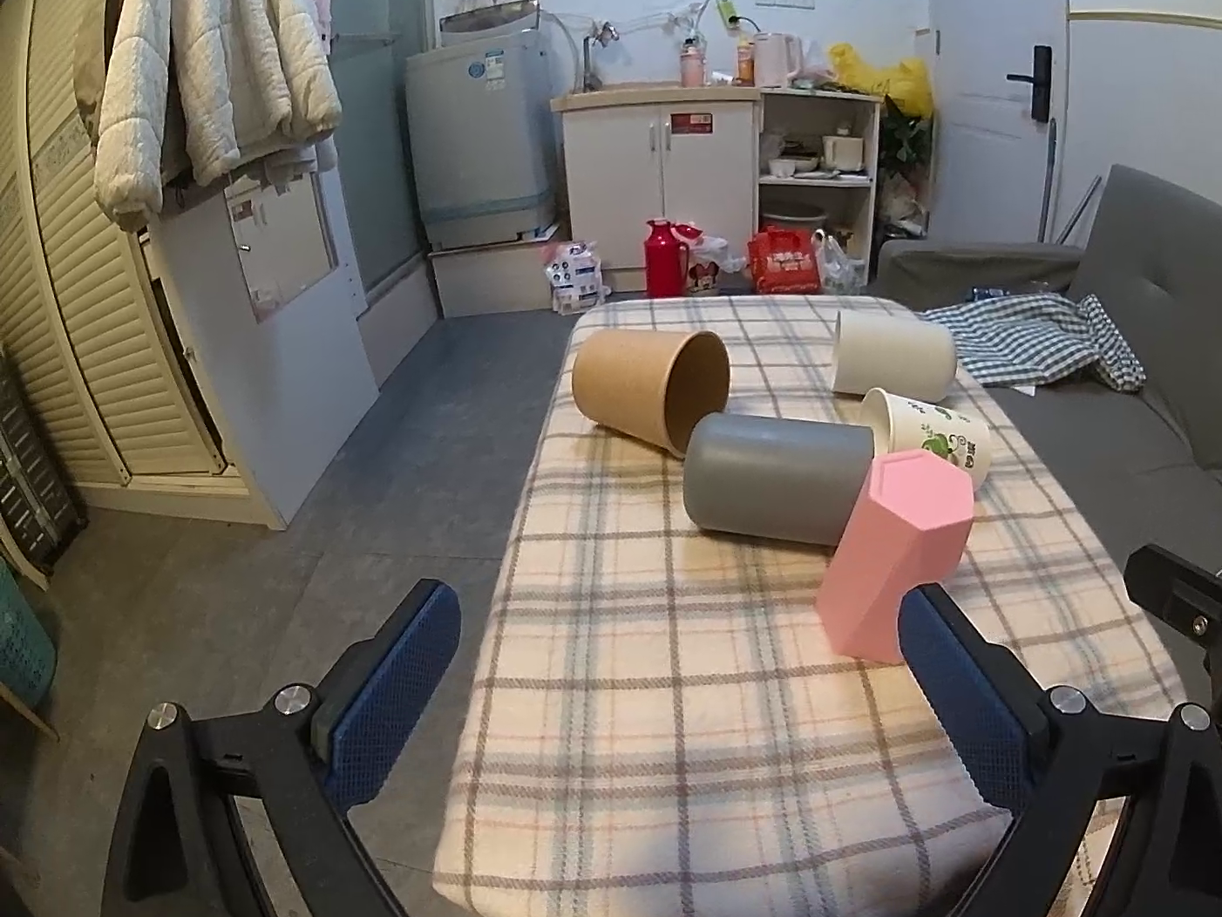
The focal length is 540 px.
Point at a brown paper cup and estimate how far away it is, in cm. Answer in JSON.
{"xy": [646, 385], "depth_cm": 34.3}
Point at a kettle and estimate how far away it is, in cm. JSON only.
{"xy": [777, 51], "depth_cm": 163.7}
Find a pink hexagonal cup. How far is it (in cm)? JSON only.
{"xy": [913, 515], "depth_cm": 19.8}
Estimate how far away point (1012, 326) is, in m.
0.93
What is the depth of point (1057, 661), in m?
0.22
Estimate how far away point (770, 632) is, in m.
0.26
